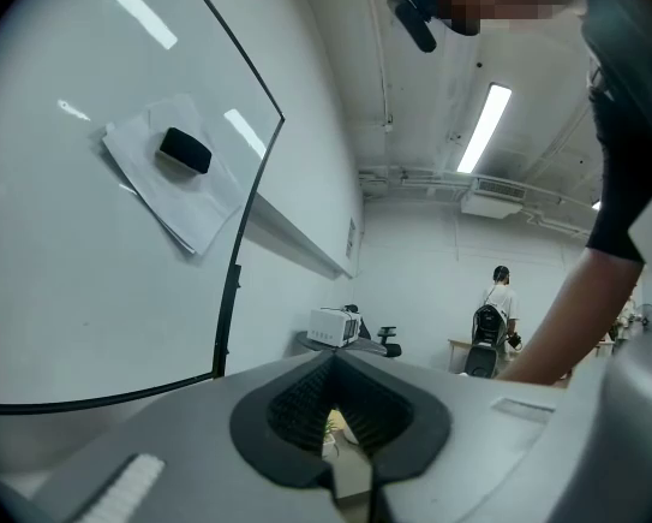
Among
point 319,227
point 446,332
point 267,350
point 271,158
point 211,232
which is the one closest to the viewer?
point 211,232

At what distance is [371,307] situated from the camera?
294.0 centimetres

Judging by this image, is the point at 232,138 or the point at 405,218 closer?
the point at 232,138

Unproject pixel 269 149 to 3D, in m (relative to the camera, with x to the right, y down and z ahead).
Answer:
(-0.195, -0.381, 0.556)

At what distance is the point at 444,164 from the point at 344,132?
1.611m

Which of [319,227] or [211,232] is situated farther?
[319,227]

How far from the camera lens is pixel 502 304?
4.193 feet

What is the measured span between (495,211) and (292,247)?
11.078 ft

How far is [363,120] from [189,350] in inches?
96.70

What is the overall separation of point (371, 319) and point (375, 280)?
660mm

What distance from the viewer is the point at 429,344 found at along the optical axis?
2524 mm

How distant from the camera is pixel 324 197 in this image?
149.4 centimetres

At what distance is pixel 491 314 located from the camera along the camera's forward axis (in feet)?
4.173

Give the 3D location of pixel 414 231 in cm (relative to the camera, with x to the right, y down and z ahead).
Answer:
(159.5, -55.2, 302.4)

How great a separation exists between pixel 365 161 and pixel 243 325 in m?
2.600

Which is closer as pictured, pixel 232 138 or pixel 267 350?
pixel 232 138

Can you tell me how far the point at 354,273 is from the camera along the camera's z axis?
3088 mm

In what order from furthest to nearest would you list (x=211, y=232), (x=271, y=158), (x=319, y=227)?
(x=319, y=227) → (x=271, y=158) → (x=211, y=232)

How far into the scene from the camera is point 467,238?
8.883 ft

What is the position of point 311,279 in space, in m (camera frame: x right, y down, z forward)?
(-0.143, 0.177, 1.774)

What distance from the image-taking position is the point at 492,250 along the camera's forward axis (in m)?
2.514

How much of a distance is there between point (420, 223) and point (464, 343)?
6.995ft

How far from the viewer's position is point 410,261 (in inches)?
115.33
